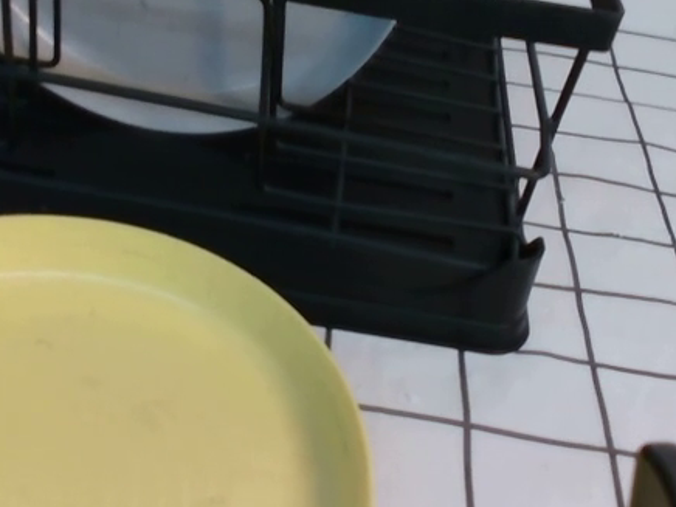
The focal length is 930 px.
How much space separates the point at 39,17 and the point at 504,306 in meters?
0.21

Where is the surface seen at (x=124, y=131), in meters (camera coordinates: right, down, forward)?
(-0.087, -0.050, 0.381)

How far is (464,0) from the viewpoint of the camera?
25.4cm

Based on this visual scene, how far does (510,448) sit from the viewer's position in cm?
31.7

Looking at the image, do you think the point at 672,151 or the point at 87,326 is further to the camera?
the point at 672,151

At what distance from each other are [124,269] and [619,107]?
0.30 metres

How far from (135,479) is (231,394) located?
0.04 m

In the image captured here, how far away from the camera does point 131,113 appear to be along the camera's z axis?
0.38 metres

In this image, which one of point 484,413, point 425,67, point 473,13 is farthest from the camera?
point 425,67

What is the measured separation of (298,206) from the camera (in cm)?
36.6

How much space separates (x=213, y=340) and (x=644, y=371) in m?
0.16

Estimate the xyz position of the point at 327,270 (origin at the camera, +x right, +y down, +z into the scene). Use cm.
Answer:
(-0.4, 0.6, 34.6)

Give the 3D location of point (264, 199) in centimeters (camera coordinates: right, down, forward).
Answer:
(-2.9, -2.1, 36.5)

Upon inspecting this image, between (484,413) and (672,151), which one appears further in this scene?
(672,151)

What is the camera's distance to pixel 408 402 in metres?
0.32

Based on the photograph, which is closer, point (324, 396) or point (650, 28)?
point (324, 396)

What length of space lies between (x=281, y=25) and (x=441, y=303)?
0.12 metres

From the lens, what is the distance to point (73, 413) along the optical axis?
285 mm

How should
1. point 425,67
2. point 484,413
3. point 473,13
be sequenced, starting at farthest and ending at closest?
point 425,67, point 484,413, point 473,13

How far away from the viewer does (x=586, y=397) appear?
0.34 metres

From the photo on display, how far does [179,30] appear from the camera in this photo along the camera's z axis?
377 mm

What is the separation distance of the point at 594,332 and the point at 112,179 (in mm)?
196

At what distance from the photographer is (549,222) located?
1.355 feet
